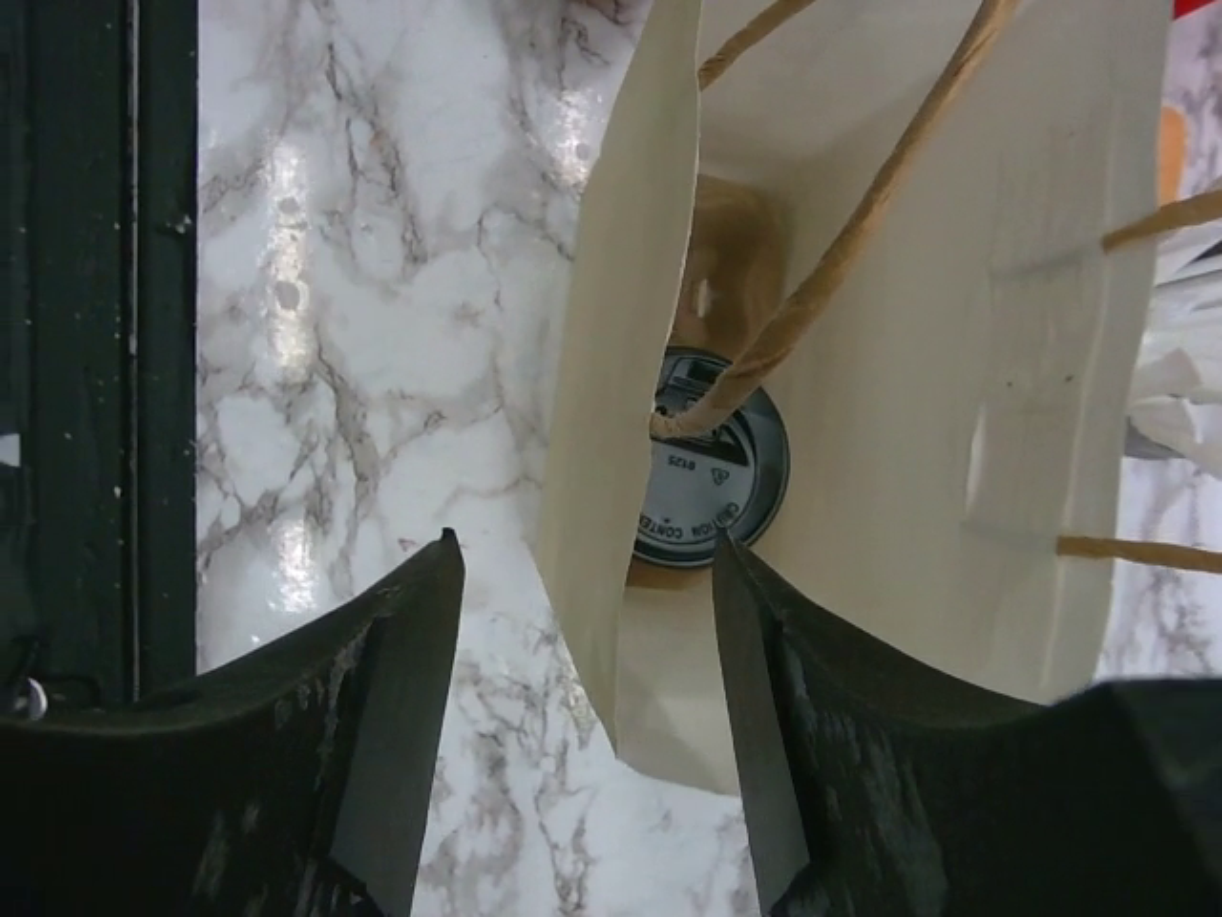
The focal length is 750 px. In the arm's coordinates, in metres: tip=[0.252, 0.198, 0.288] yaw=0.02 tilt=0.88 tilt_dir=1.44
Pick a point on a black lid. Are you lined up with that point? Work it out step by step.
Black lid: pixel (722, 478)
Where the gripper would land if it went straight down: (516, 497)
Error right in the picture ≈ 0.072 m
Error up in the picture ≈ 0.013 m
Picture right, in the arm's axes = (cos(yaw), sin(yaw)) = (cos(0.02), sin(0.02)) = (1.000, 0.020)
Picture up, in the arm's axes = (-sin(yaw), cos(yaw)) = (-0.020, 1.000)
Move = error right × picture right + error up × picture up = 0.072 × (1.000, 0.020) + 0.013 × (-0.020, 1.000) = (0.072, 0.014) m
New position = tip + move = (0.252, 0.198) + (0.072, 0.014) = (0.324, 0.212) m
Length of the move = √(0.072² + 0.014²) = 0.073 m
Lined up (within 0.02 m)? 0.073 ≥ 0.02, so no
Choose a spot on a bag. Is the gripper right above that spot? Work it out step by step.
Bag: pixel (951, 390)
Where the gripper would land if it went straight down: (516, 497)
Error right in the picture ≈ 0.124 m
Error up in the picture ≈ 0.041 m
Picture right, in the arm's axes = (cos(yaw), sin(yaw)) = (cos(0.02), sin(0.02)) = (1.000, 0.020)
Picture up, in the arm's axes = (-sin(yaw), cos(yaw)) = (-0.020, 1.000)
Move = error right × picture right + error up × picture up = 0.124 × (1.000, 0.020) + 0.041 × (-0.020, 1.000) = (0.123, 0.043) m
New position = tip + move = (0.252, 0.198) + (0.123, 0.043) = (0.375, 0.241) m
Length of the move = √(0.123² + 0.043²) = 0.130 m
Lined up (within 0.02 m)? 0.130 ≥ 0.02, so no
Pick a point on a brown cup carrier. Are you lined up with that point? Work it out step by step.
Brown cup carrier: pixel (728, 201)
Where the gripper would land if it went straight down: (516, 497)
Error right in the picture ≈ 0.112 m
Error up in the picture ≈ 0.159 m
Picture right, in the arm's axes = (cos(yaw), sin(yaw)) = (cos(0.02), sin(0.02)) = (1.000, 0.020)
Picture up, in the arm's axes = (-sin(yaw), cos(yaw)) = (-0.020, 1.000)
Move = error right × picture right + error up × picture up = 0.112 × (1.000, 0.020) + 0.159 × (-0.020, 1.000) = (0.109, 0.161) m
New position = tip + move = (0.252, 0.198) + (0.109, 0.161) = (0.361, 0.359) m
Length of the move = √(0.109² + 0.161²) = 0.194 m
Lined up (within 0.02 m)? 0.194 ≥ 0.02, so no
